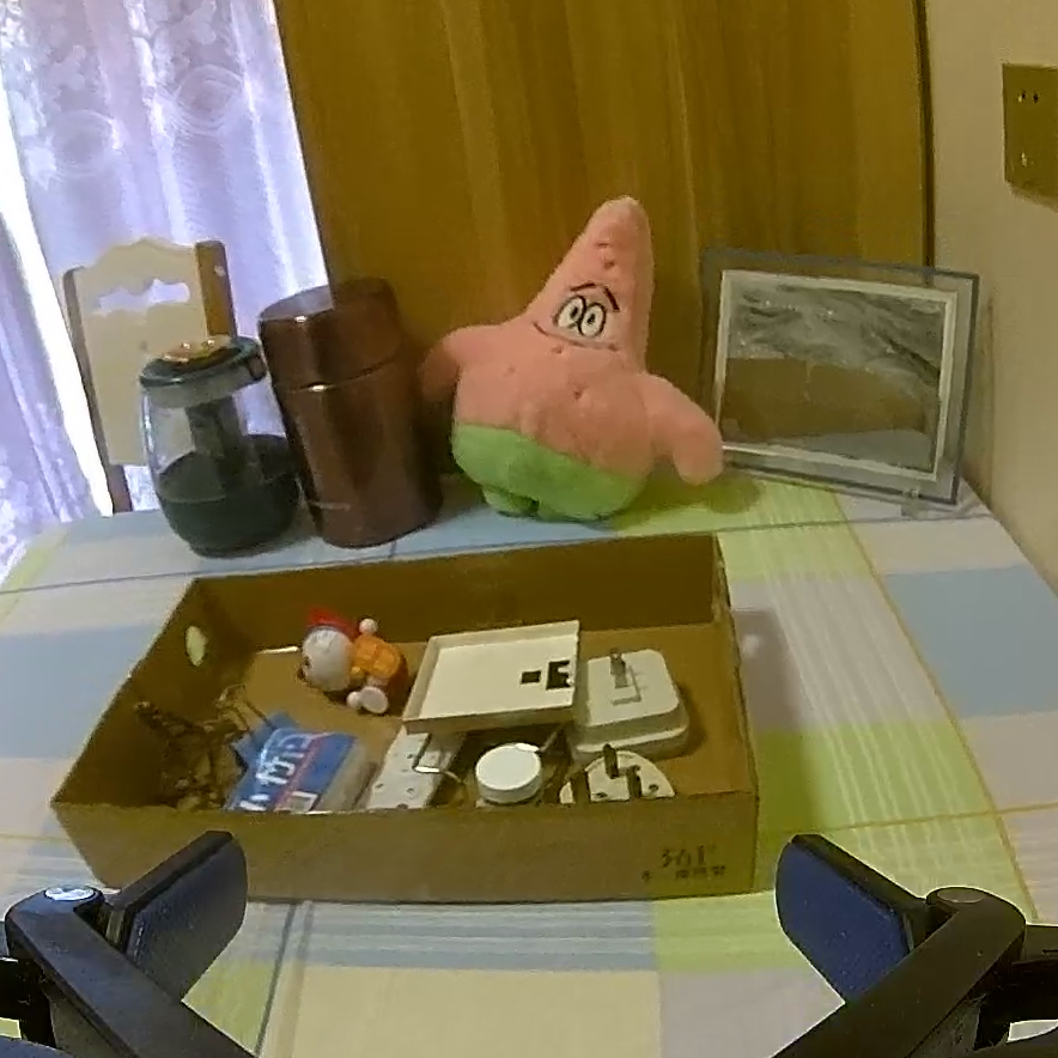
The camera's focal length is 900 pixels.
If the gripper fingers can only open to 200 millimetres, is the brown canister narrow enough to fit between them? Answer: yes
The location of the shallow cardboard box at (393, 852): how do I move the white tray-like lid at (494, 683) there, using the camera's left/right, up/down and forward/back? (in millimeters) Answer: 42 left, 68 down, 105 back
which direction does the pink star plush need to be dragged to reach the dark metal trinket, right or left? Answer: left
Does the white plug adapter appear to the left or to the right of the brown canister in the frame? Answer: right
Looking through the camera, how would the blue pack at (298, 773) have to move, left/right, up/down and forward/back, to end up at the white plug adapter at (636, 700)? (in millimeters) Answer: 171 right, 36 up, 16 forward
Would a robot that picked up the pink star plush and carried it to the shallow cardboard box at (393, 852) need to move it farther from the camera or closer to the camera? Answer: closer
